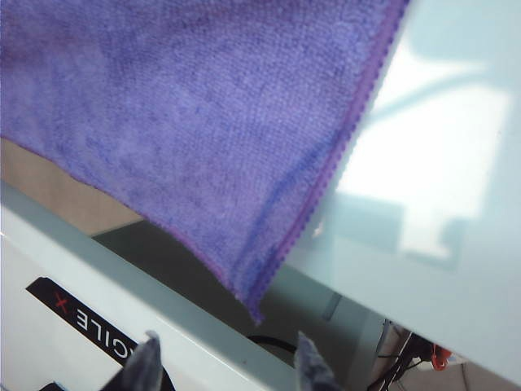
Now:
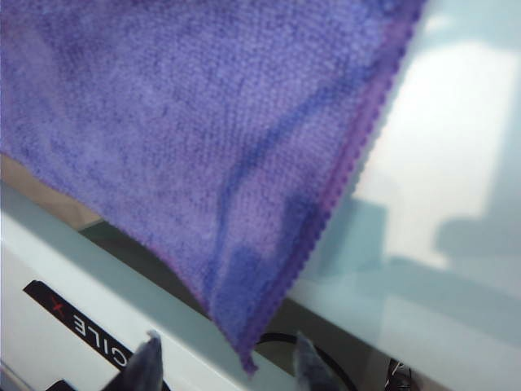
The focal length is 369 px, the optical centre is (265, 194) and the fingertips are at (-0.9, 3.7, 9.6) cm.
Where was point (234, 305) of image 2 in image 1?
[245, 266]
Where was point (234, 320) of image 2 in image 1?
[246, 277]
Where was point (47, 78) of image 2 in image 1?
[95, 84]
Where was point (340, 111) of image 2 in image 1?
[337, 106]
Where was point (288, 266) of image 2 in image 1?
[293, 229]
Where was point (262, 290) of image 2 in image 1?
[270, 250]
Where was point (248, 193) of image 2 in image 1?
[261, 175]
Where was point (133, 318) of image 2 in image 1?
[137, 309]
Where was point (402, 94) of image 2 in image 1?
[381, 94]
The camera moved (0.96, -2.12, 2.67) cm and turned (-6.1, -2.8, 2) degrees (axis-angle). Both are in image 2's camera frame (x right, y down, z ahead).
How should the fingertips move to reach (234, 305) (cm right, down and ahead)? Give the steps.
Match in image 1: (245, 266)
Lens distortion: small
Corrected for the turn = (245, 266) rotated by (6.1, 2.8, -2) degrees = (265, 226)
Disparity in y = 226 - 305 = -79 px
Pixels from centre = 226 - 194 = 32 px
Depth = (focal length * move down - pixels from centre * move ahead) / disparity = (369 * (-2.12) - 32 * 2.67) / (-79) = (-782.28 - 85.44) / (-79) = -867.72 / (-79) = 11.0 cm
Right of the camera = (x - centre x) * depth / focal length = (234 - 265) * 11.0 / 369 = -0.9 cm
Down from the camera = (y - centre y) * depth / focal length = (305 - 194) * 11.0 / 369 = 3.3 cm
From the fingertips = (right, down, depth) - fingertips = (-0.9, 3.3, 11.0) - (-0.9, 3.7, 9.6) = (0.0, -0.4, 1.4) cm
Between the fingers? maybe
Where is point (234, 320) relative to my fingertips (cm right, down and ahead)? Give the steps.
Match in image 1: (246, 277)
Lens distortion: small
Corrected for the turn = (246, 277) rotated by (6.1, 2.8, -2) degrees = (266, 237)
Disparity in y = 237 - 320 = -83 px
Pixels from centre = 237 - 194 = 43 px
Depth = (focal length * move down - pixels from centre * move ahead) / disparity = (369 * (-2.12) - 43 * 2.67) / (-83) = (-782.28 - 114.81) / (-83) = -897.09 / (-83) = 10.8 cm
Right of the camera = (x - centre x) * depth / focal length = (234 - 265) * 10.8 / 369 = -0.9 cm
Down from the camera = (y - centre y) * depth / focal length = (320 - 194) * 10.8 / 369 = 3.7 cm
From the fingertips = (right, down, depth) - fingertips = (-0.9, 3.7, 10.8) - (-0.9, 3.7, 9.6) = (0.0, 0.0, 1.2) cm
Between the fingers? maybe
